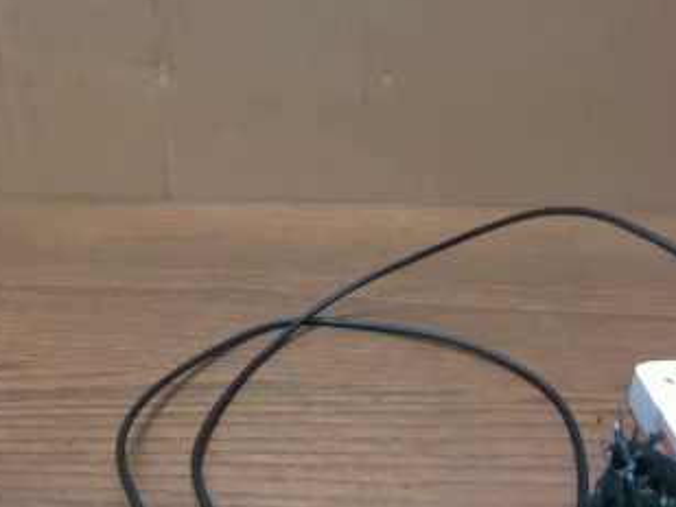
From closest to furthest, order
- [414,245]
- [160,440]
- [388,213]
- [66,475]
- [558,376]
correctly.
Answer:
[66,475]
[160,440]
[558,376]
[414,245]
[388,213]

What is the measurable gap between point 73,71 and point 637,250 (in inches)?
19.19

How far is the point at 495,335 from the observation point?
46.6 centimetres

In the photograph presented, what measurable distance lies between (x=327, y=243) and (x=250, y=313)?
4.60 inches

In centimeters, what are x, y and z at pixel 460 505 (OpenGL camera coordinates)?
(5.6, -11.7, -34.5)

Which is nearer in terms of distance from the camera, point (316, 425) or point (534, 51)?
point (316, 425)

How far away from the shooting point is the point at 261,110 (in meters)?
0.609

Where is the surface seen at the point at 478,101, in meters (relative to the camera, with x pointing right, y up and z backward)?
(0.115, 0.127, -0.600)

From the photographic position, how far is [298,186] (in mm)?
640

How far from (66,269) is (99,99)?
0.558 feet

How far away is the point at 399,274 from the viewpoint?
20.92 inches

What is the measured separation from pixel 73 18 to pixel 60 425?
0.363 metres

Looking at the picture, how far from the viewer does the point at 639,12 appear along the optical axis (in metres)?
0.565

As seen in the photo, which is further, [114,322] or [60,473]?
[114,322]

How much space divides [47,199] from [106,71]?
14.1cm

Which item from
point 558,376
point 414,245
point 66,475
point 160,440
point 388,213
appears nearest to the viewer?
point 66,475

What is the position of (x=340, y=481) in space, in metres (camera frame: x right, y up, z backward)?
(0.000, -0.111, -0.354)

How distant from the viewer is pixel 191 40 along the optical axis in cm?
58.3

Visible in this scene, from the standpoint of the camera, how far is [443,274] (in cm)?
53.3

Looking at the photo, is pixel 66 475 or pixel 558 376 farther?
pixel 558 376

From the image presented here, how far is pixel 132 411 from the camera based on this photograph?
15.07 inches

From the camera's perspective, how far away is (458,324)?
478 millimetres

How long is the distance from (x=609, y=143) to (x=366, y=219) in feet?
0.691
